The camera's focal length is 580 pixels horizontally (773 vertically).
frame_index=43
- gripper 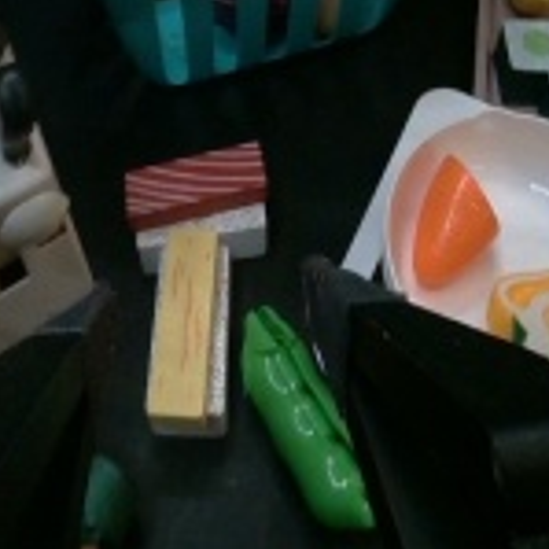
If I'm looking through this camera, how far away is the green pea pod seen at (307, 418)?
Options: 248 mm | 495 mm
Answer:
248 mm
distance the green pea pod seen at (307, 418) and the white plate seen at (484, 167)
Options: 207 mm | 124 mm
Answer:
124 mm
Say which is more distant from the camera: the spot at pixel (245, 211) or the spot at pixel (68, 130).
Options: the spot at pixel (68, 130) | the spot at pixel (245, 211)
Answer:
the spot at pixel (68, 130)
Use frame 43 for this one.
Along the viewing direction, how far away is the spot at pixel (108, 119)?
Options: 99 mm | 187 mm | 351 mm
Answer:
351 mm
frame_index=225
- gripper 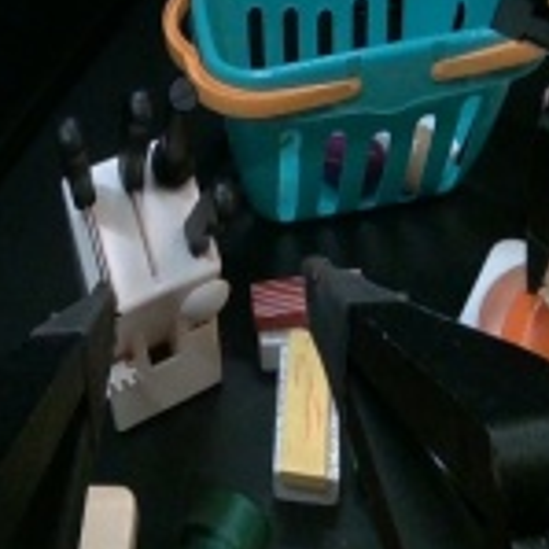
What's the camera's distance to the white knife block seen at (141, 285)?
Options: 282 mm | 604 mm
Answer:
282 mm
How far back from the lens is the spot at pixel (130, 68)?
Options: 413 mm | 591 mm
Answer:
591 mm
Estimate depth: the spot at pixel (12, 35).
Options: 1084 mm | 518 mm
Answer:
518 mm
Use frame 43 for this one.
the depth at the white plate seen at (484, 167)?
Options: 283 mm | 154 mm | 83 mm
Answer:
283 mm
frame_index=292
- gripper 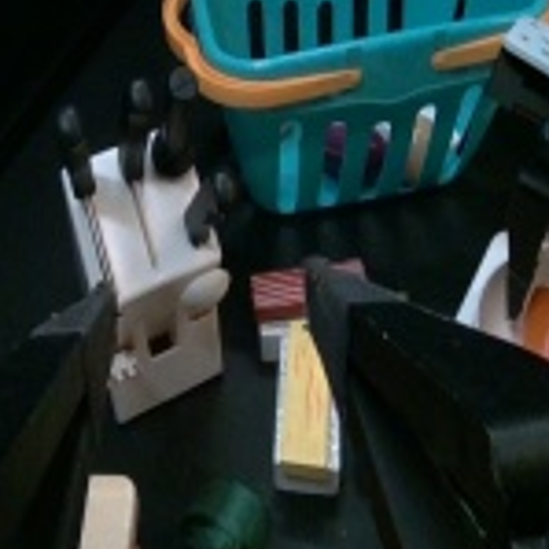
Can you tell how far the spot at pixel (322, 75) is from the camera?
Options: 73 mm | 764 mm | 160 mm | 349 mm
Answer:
349 mm
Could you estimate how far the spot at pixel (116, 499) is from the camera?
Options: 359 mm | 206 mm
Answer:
206 mm
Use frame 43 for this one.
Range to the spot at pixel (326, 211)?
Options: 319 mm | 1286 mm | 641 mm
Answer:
319 mm
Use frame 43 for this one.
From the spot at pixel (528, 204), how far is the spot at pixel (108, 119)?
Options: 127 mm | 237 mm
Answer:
237 mm
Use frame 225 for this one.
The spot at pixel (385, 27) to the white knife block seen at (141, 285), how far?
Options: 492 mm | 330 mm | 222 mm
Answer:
330 mm
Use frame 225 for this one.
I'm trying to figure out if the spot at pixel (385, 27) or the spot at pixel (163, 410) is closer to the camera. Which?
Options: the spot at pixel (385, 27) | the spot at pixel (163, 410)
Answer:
the spot at pixel (163, 410)
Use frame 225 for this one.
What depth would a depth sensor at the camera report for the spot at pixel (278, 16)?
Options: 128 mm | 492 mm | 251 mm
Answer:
492 mm
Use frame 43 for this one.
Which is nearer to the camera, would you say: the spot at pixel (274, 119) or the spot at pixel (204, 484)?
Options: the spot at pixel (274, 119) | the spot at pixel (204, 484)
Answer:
the spot at pixel (204, 484)
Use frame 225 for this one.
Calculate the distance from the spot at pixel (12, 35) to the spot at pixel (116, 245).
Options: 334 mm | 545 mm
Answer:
334 mm
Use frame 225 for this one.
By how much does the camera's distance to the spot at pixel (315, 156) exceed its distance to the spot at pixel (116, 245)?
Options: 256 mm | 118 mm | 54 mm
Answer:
118 mm
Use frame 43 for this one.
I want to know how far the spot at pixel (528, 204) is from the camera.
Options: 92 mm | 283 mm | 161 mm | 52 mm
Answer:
283 mm
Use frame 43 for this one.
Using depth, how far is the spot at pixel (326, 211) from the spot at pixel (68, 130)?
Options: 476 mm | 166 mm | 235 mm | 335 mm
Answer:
166 mm
